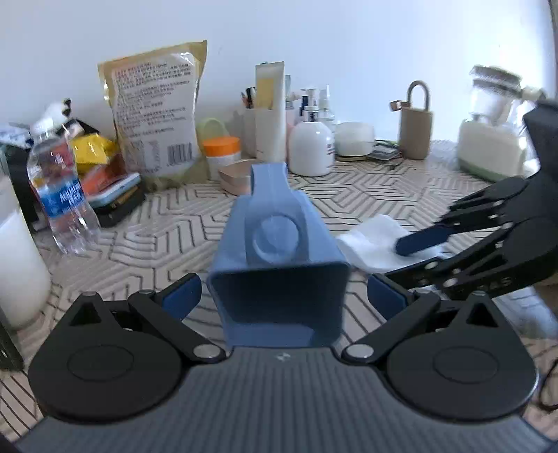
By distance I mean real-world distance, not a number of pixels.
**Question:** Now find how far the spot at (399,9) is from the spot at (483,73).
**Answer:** 322 millimeters.

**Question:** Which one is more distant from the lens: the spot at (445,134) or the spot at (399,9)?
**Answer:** The spot at (445,134).

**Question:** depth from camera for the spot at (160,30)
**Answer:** 375 millimeters.

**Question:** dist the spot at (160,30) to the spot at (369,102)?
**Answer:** 506 millimeters.

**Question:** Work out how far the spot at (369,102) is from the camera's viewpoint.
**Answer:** 578 millimeters.

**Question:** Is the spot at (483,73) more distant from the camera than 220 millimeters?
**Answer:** Yes.

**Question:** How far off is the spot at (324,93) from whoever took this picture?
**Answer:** 422 millimeters.

